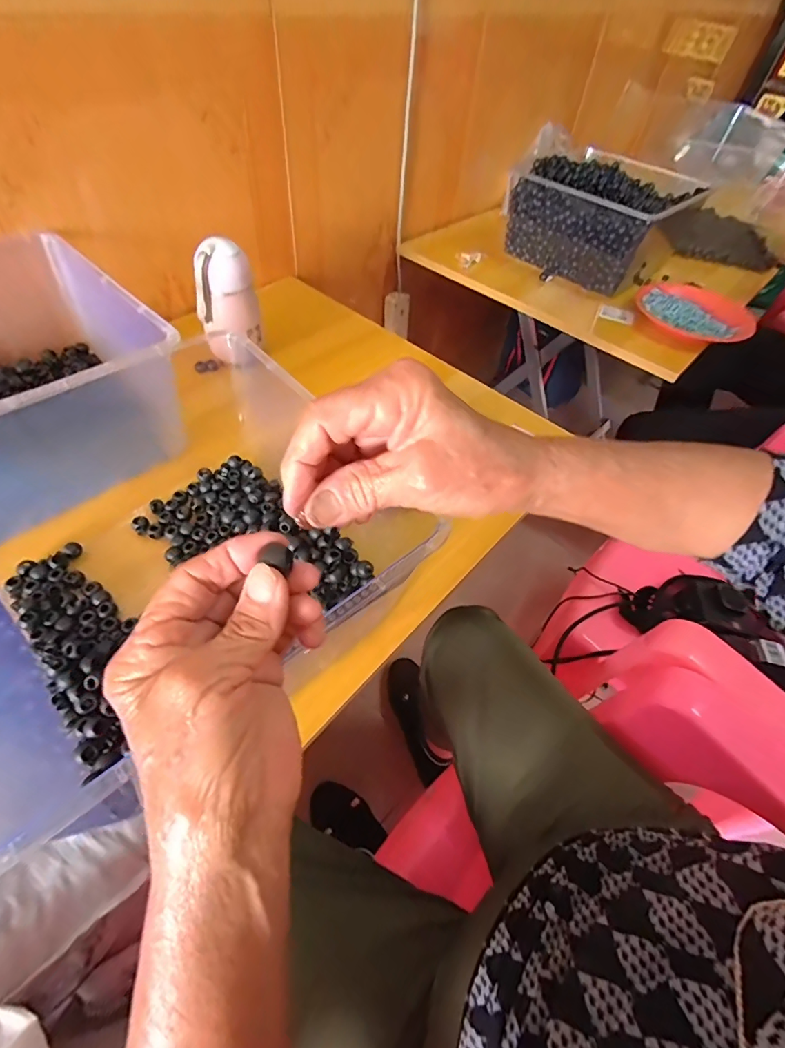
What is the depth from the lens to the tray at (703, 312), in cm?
80.5
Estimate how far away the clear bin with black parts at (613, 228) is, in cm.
90.6
